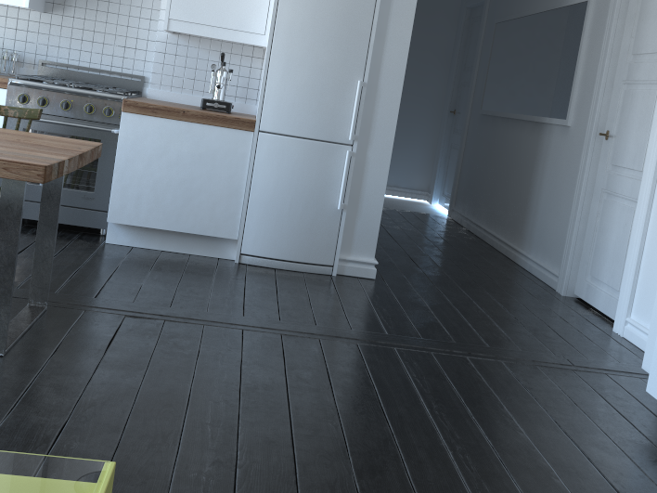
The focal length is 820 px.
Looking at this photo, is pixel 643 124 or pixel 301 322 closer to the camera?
pixel 301 322

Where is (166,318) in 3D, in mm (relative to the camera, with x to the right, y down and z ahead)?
(-719, 318, 3700)

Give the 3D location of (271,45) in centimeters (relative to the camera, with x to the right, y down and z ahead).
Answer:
(-36, -125, 501)

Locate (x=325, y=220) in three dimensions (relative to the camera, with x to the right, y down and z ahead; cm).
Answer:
(-2, -16, 500)

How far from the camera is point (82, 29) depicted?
5467mm

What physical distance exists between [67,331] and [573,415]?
2041 mm

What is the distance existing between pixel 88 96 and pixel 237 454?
3.05 meters

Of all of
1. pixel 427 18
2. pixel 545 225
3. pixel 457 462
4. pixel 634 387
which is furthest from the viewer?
pixel 427 18

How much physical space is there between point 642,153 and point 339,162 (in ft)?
6.00

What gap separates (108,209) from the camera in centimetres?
507

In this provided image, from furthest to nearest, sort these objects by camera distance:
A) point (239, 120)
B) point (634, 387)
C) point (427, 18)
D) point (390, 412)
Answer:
1. point (427, 18)
2. point (239, 120)
3. point (634, 387)
4. point (390, 412)

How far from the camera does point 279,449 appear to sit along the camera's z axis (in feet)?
8.47

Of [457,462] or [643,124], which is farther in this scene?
[643,124]

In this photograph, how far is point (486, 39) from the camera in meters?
8.30

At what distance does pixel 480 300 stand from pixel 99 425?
9.80ft

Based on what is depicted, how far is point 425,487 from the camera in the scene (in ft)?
8.15

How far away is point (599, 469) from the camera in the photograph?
9.23ft

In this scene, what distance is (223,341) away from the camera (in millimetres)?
3524

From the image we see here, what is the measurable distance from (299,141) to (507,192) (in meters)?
2.80

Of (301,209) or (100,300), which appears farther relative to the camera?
(301,209)

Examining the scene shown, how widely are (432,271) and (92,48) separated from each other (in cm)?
279

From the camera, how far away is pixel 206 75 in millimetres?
5460

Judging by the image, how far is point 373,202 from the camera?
16.7 ft
